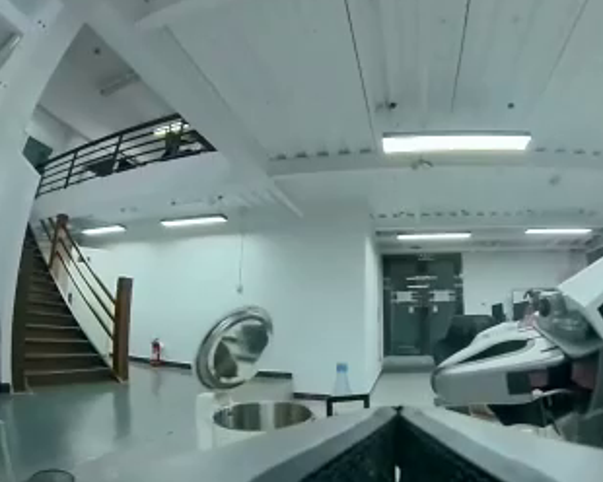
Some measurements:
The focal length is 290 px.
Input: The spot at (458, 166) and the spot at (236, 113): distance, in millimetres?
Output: approx. 2206mm
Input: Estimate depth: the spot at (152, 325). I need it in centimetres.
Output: approx. 498.2cm
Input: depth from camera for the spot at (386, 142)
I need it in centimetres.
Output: approx. 216.3cm
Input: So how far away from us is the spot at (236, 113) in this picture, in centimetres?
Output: approx. 271.5cm
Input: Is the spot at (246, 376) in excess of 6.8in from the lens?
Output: yes
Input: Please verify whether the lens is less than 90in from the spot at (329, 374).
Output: no
